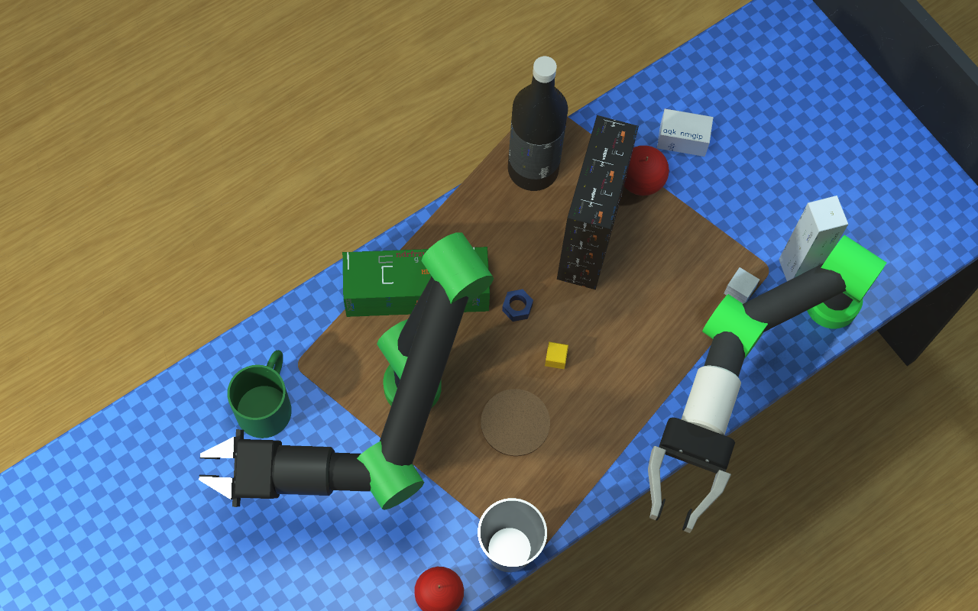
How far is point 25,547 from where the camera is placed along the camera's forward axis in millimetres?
2092

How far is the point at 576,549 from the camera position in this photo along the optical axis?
272.5cm

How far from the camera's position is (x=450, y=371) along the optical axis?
219.3 cm

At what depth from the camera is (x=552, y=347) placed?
217.9 cm

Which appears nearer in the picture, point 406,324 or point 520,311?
point 406,324

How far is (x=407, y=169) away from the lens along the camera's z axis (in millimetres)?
2977

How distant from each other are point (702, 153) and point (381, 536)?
73.8 centimetres

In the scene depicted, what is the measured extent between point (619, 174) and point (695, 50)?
16.33 inches

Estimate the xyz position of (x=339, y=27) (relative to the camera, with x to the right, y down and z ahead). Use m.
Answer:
(-0.295, -0.550, 3.084)

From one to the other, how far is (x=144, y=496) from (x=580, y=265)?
0.675 m

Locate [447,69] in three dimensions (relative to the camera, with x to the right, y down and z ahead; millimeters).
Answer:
(-81, -463, 3057)

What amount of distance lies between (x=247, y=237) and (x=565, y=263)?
0.925 meters

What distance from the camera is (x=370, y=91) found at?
3.035 m

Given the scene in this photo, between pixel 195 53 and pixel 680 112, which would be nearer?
pixel 680 112

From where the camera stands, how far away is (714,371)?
6.351ft

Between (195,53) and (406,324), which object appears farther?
(195,53)

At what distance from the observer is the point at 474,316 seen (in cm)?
222.3
